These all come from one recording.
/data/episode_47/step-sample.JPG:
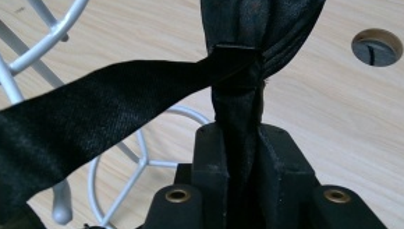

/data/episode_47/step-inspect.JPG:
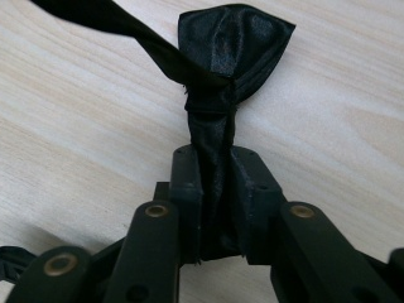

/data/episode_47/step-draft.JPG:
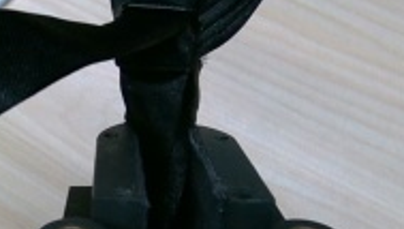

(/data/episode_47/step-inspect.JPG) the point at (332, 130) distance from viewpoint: 12 cm
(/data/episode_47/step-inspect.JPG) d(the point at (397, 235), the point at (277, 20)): 10 cm
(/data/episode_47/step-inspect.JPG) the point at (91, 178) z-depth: 12 cm
